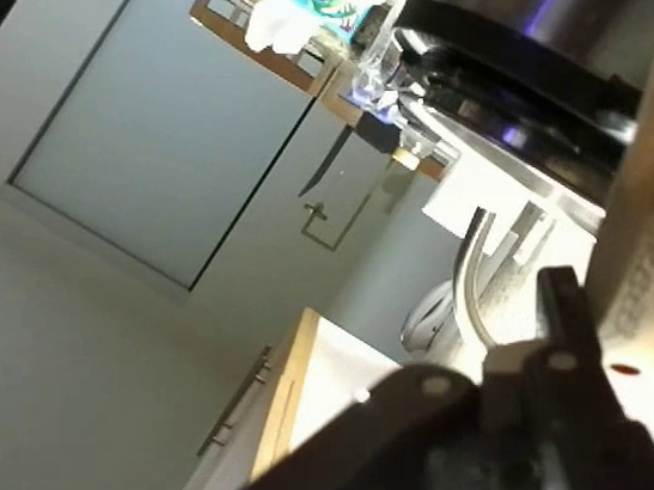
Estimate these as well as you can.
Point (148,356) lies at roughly 533.8 centimetres from the camera.
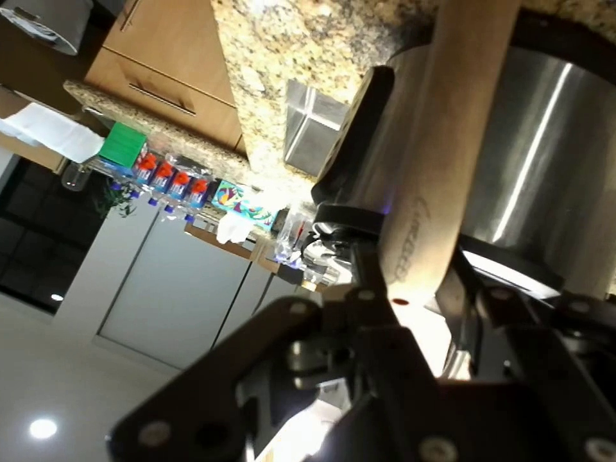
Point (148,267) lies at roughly 513.6 centimetres from the camera.
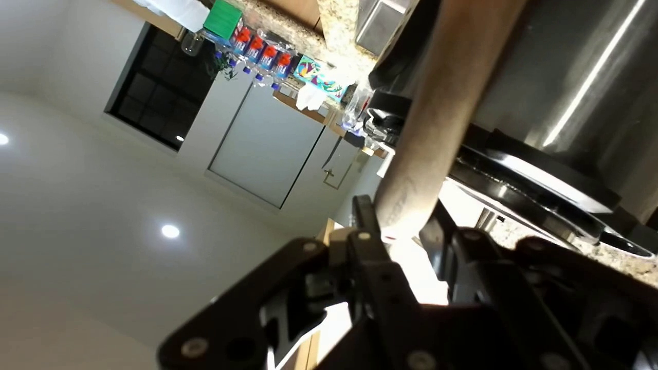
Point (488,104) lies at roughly 23.7 centimetres from the camera.
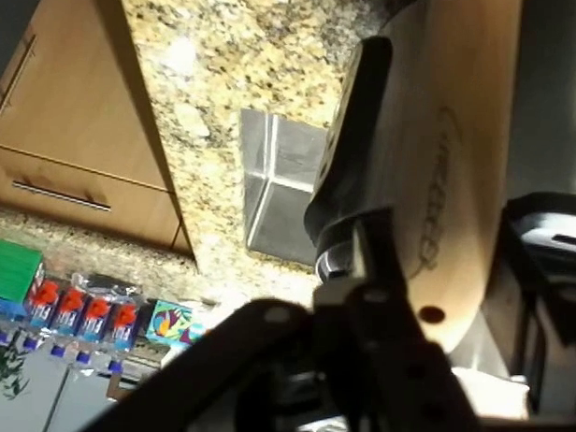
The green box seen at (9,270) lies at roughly 152.3 centimetres from the camera.
